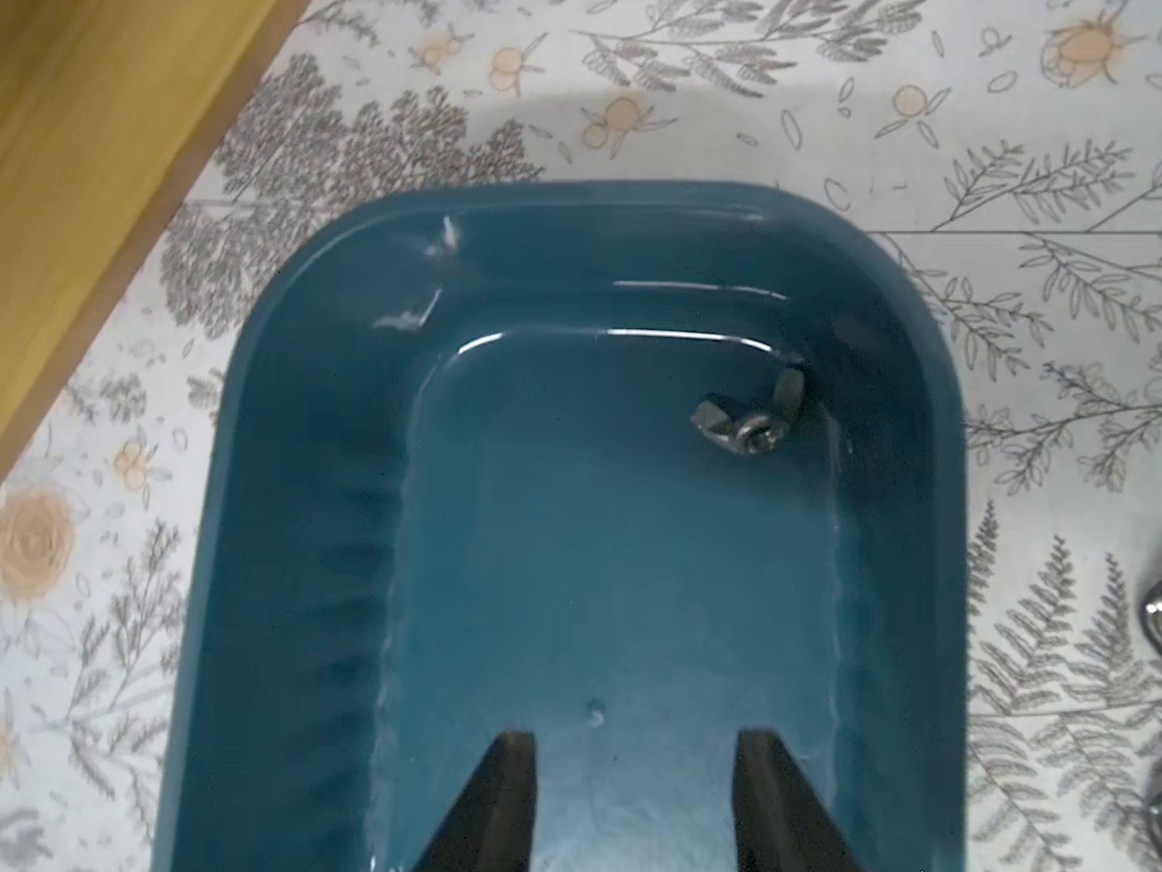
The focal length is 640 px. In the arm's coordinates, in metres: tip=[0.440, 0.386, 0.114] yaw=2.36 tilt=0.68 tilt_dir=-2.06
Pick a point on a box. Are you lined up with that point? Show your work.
Box: at (284, 623)
Going straight down, the gripper lands at: (707, 660)
Error right in the picture ≈ -0.107 m
Error up in the picture ≈ 0.010 m
Picture right, in the arm's axes = (cos(yaw), sin(yaw)) = (cos(2.36), sin(2.36)) = (-0.710, 0.704)
Picture up, in the arm's axes = (-sin(yaw), cos(yaw)) = (-0.704, -0.710)
Move = error right · picture right + error up · picture up = -0.107 · (-0.710, 0.704) + 0.010 · (-0.704, -0.710) = (0.069, -0.082) m
Target = tip + move = (0.440, 0.386) + (0.069, -0.082) = (0.509, 0.304) m
Distance to move = √(0.069² + (-0.082)²) = 0.107 m
Lined up (within 0.02 m)? 0.107 ≥ 0.02, so no
